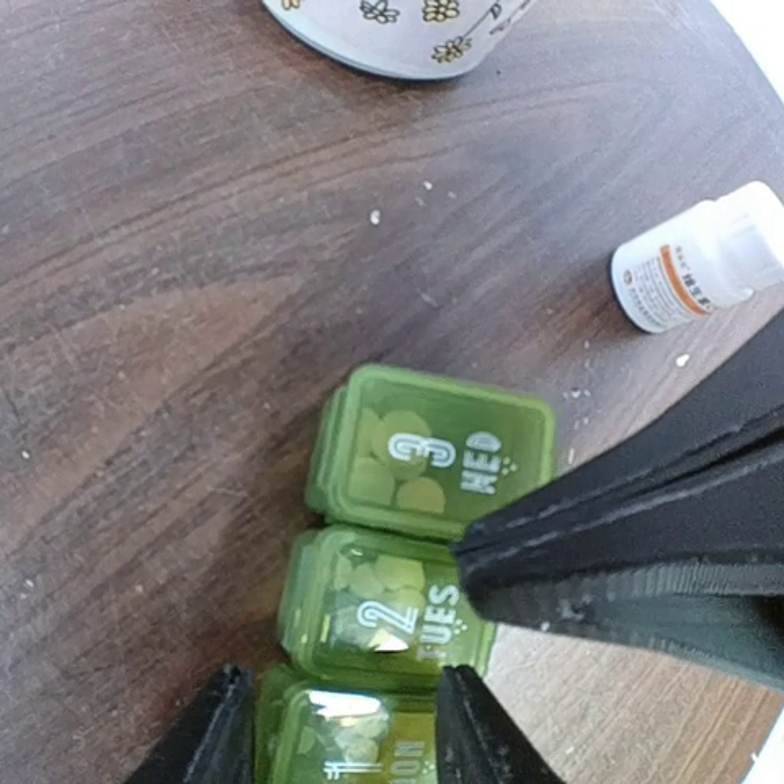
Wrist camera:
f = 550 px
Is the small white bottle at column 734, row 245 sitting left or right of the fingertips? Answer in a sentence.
In this image, the small white bottle at column 734, row 245 sits on the gripper's right.
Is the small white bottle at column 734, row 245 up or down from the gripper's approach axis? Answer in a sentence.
In the tool frame, pointing straight at the small white bottle at column 734, row 245 requires the gripper to move up.
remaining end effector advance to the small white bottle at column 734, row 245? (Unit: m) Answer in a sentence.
To be level with the small white bottle at column 734, row 245, the gripper must still advance 0.07 metres.
